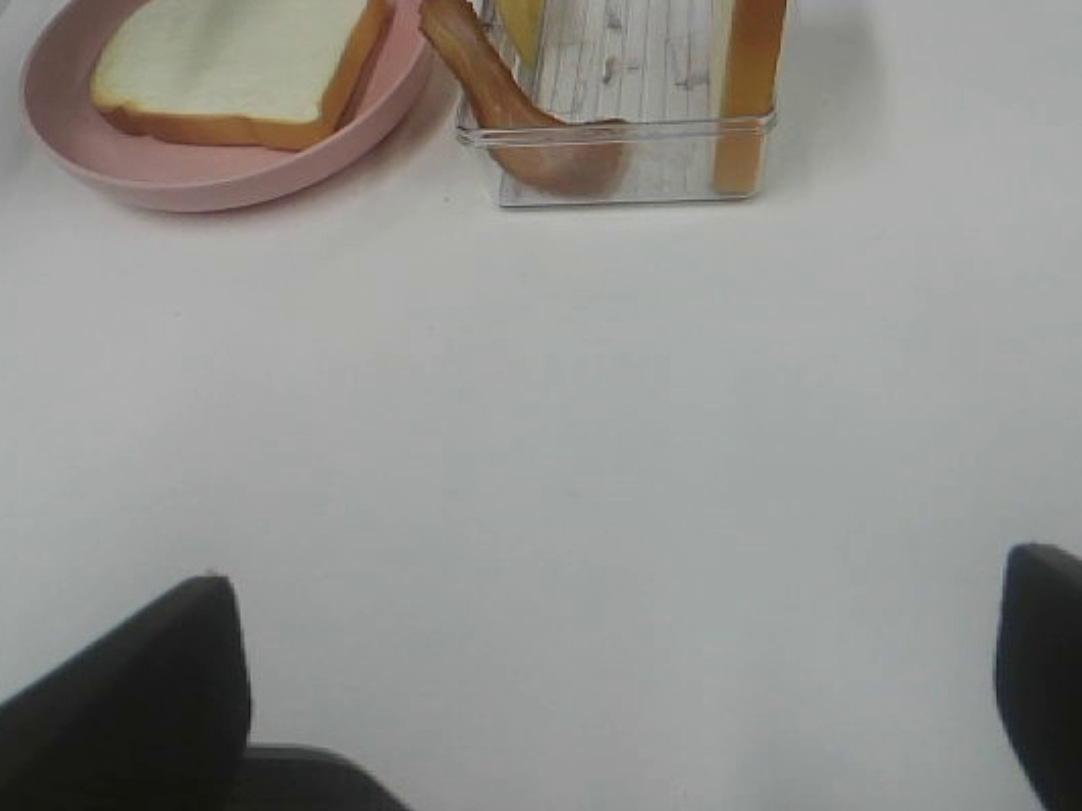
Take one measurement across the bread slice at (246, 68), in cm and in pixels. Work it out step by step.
Real span: about 13.4 cm
Endpoints: (92, 73), (363, 65)
Span in the image = sqrt((363 - 92)^2 + (73 - 65)^2) = 271 px
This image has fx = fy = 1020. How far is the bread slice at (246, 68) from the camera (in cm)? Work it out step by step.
Depth = focal length * real span / span in the image = 1020 * 13.4 / 271 = 50.4 cm
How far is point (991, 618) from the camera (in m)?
0.33
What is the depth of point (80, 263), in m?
0.47
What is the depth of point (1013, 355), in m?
0.39
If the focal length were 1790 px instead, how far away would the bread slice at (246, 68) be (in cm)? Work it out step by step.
Depth = focal length * real span / span in the image = 1790 * 13.4 / 271 = 88.5 cm
